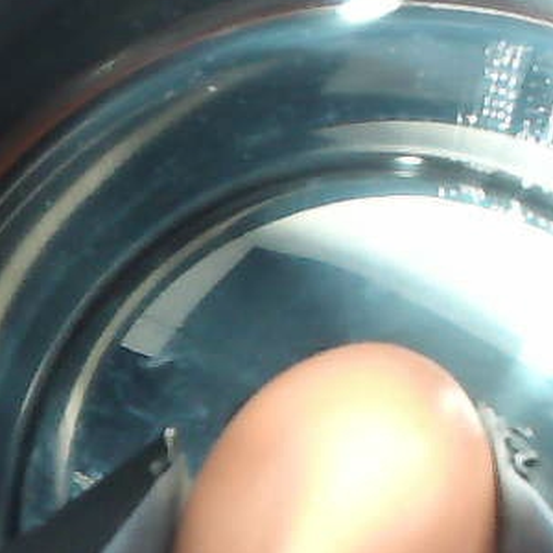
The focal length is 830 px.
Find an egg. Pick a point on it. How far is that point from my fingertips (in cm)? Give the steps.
Where the fingertips would meet: at (334, 452), depth ≈ 13.4 cm
Egg: at (334, 542), depth ≈ 9.5 cm
Ahead = object depth − fingertip depth = 9.5 − 13.4 = -3.9 cm
Right of the fingertips ≈ 0.0 cm
Down from the fingertips ≈ 0.3 cm
Distance = √(ahead² + right² + down²) = √((-3.9)² + 0.0² + 0.3²) = 3.9 cm
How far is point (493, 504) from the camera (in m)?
0.11
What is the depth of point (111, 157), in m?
0.16
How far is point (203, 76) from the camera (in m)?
0.15
